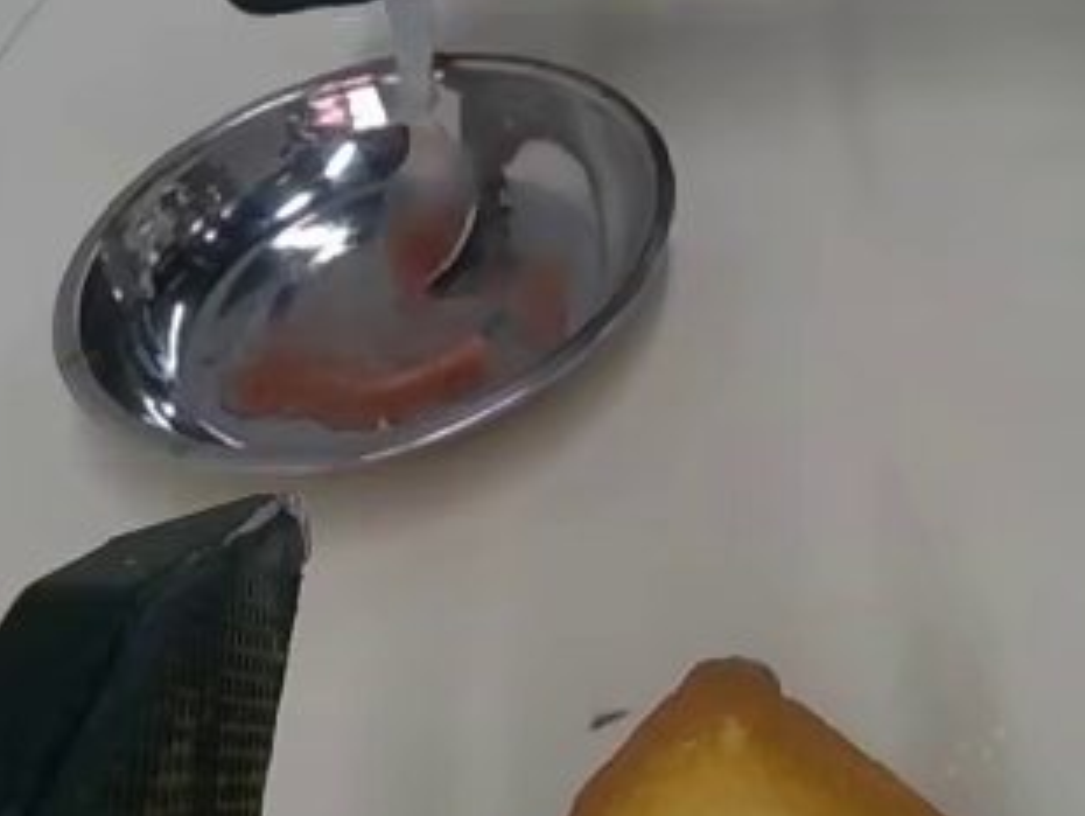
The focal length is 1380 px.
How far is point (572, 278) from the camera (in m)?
0.303
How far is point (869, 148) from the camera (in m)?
0.331
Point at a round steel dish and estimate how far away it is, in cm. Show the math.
Pixel: (236, 309)
Edges: (62, 366), (666, 164)
Size in the image = √((666 − 62)² + (366 − 164)²) = 637 px
Real size ≈ 13.5 cm
Distance = focal length × real size / size in the image = 1380 × 13.5 / 637 = 29.2 cm
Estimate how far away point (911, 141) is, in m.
0.330
